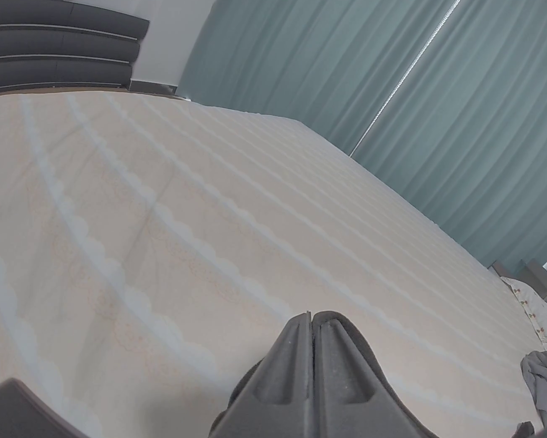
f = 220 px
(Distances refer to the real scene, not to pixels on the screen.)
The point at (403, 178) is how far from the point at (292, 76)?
39.1 in

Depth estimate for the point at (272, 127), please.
26.9 in

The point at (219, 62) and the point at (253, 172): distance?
65.7 in

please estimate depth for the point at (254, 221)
10.4 in

